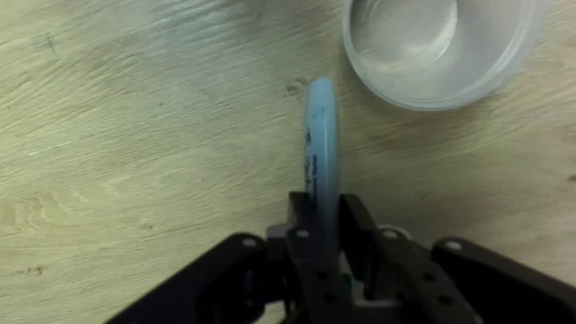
Length of the pen?
A) 0.120 meters
B) 0.217 meters
C) 0.066 meters
D) 0.036 meters
C
The pen: how wide?
A) 0.014 meters
B) 0.028 meters
C) 0.056 meters
A
Is the pen or the bowl the nearer one?
A) the pen
B) the bowl
A
